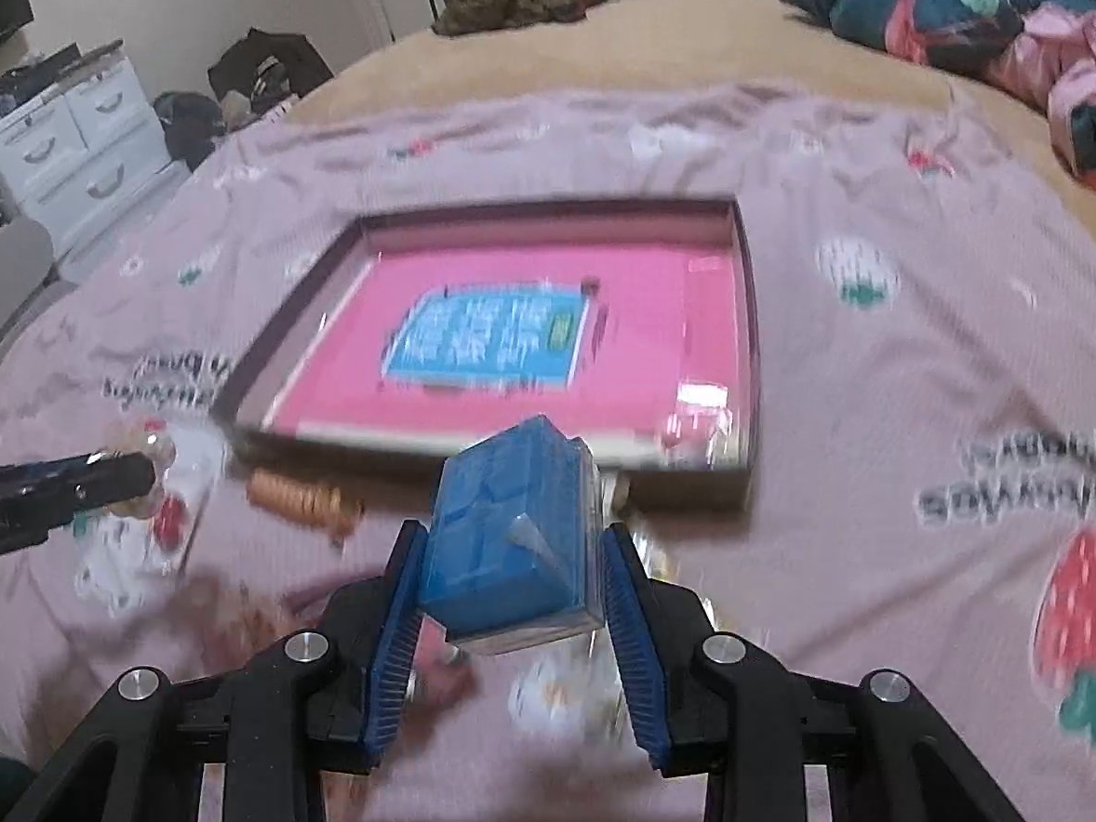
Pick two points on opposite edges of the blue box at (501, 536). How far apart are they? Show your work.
Actual span ≈ 3.5 cm
Edge pixels: (426, 537), (600, 535)
Apparent span = √((600 - 426)² + (537 - 535)²) = 174 px
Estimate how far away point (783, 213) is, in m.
0.385
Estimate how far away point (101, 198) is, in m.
1.194
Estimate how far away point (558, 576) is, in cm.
9.9
